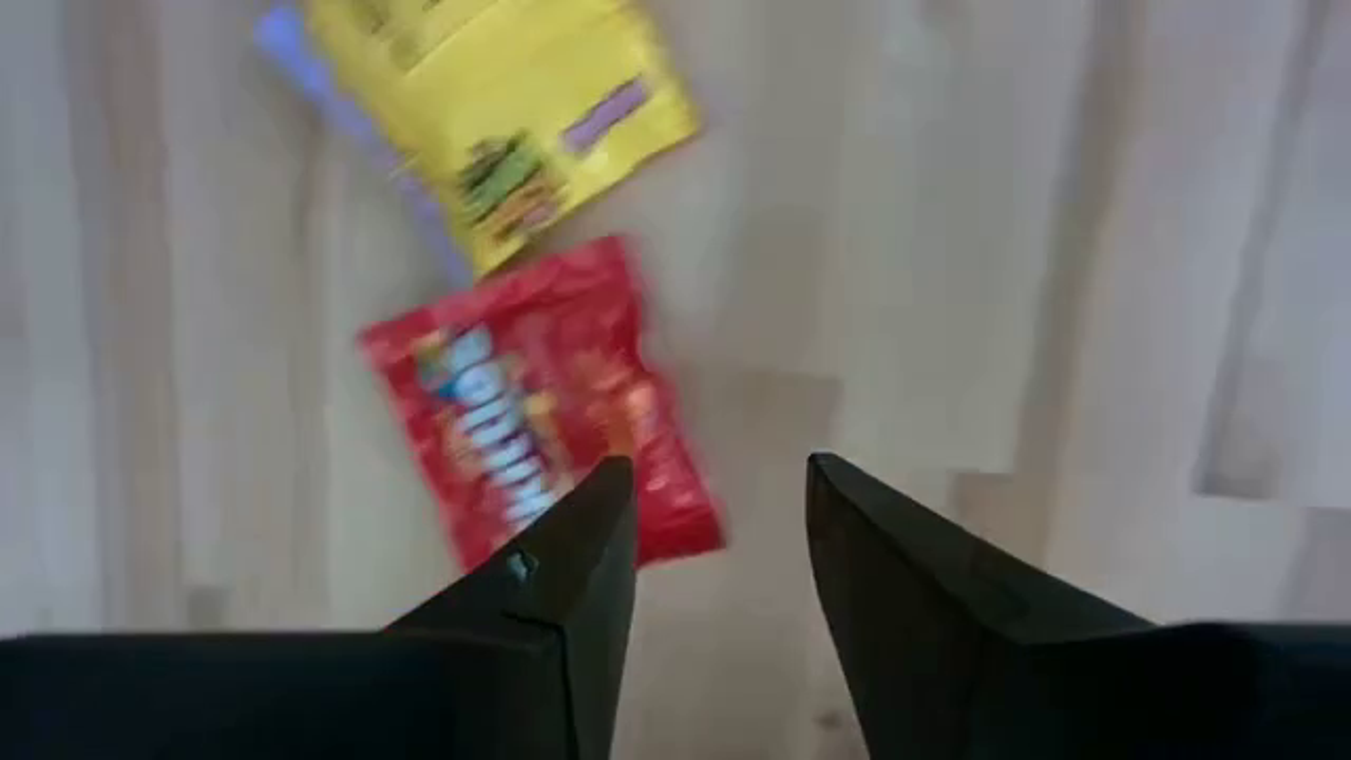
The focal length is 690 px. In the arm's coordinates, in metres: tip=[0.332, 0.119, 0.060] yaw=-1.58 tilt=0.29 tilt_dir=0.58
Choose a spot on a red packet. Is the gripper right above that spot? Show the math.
Red packet: at (537, 412)
Going straight down, the gripper lands at: (755, 420)
Offset right in the image ≈ -0.052 m
Offset up in the image ≈ 0.003 m
Image right, in the arm's axes = (cos(yaw), sin(yaw)) = (cos(-1.58), sin(-1.58)) = (-0.009, -1.000)
Image up, in the arm's axes = (-sin(yaw), cos(yaw)) = (1.000, -0.009)
Move = offset right * image right + offset up * image up = -0.052 * (-0.009, -1.000) + 0.003 * (1.000, -0.009) = (0.003, 0.052) m
Target = tip + move = (0.332, 0.119) + (0.003, 0.052) = (0.335, 0.171) m
Distance to move = sqrt(0.003^2 + 0.052^2) = 0.052 m
Lined up (within 0.02 m)? 0.052 >= 0.02, so no
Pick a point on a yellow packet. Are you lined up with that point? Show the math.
Yellow packet: at (507, 106)
Going straight down, the gripper lands at: (755, 420)
Offset right in the image ≈ -0.054 m
Offset up in the image ≈ 0.072 m
Image right, in the arm's axes = (cos(yaw), sin(yaw)) = (cos(-1.58), sin(-1.58)) = (-0.009, -1.000)
Image up, in the arm's axes = (-sin(yaw), cos(yaw)) = (1.000, -0.009)
Move = offset right * image right + offset up * image up = -0.054 * (-0.009, -1.000) + 0.072 * (1.000, -0.009) = (0.072, 0.053) m
Target = tip + move = (0.332, 0.119) + (0.072, 0.053) = (0.404, 0.172) m
Distance to move = sqrt(0.072^2 + 0.053^2) = 0.089 m
Lined up (within 0.02 m)? 0.089 >= 0.02, so no
